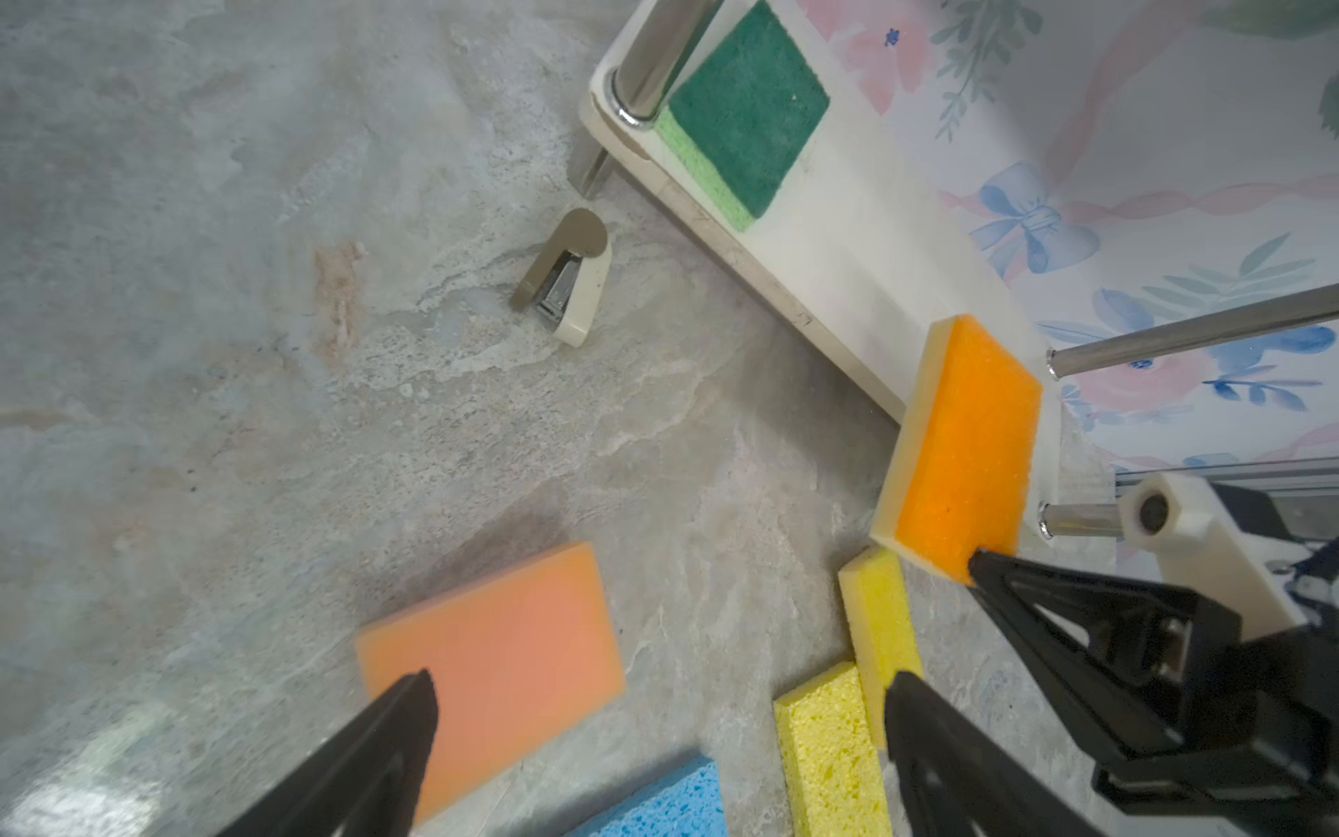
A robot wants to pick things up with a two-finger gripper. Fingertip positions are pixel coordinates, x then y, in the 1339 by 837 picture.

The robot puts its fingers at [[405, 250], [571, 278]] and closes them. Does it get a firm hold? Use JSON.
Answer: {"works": false, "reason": "finger_hits_object"}

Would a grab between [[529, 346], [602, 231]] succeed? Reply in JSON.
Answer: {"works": true}

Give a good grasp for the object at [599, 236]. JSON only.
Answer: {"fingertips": [[520, 243], [606, 317]]}

